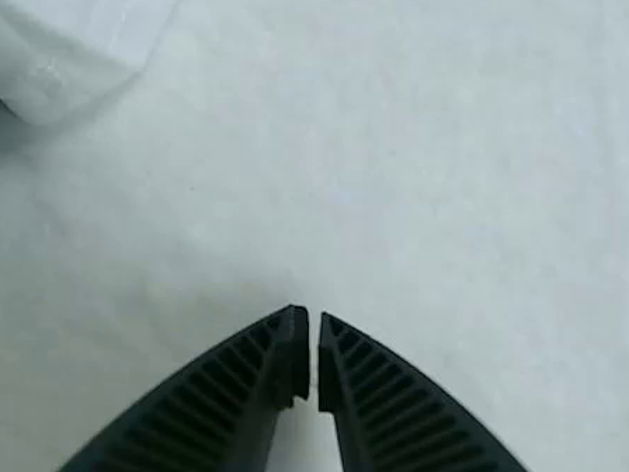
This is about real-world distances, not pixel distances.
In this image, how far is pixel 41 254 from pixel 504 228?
0.330ft

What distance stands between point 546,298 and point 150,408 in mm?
83

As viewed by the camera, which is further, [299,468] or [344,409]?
[299,468]

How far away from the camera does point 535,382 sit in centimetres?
13.2

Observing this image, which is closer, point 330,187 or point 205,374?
point 205,374

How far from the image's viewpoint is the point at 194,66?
143 millimetres

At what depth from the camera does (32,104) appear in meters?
0.14

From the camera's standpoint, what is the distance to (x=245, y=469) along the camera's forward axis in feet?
0.32

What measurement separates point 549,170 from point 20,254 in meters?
0.12

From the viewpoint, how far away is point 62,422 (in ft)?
0.45

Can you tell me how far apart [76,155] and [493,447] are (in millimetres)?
106

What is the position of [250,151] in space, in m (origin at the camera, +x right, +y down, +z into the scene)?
(-0.014, -0.019, 0.140)

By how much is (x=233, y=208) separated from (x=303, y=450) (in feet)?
0.18

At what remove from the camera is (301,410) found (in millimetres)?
134

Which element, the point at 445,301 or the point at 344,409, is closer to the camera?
the point at 344,409

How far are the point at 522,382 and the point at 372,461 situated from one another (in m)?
0.06

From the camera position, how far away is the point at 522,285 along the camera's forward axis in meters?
0.13

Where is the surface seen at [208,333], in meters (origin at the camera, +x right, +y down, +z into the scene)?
(-0.023, 0.021, 0.137)

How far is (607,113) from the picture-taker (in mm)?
136

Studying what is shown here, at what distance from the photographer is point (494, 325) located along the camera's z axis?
0.13 m

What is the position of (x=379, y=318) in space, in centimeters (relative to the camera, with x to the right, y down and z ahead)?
(1.4, 1.8, 13.5)
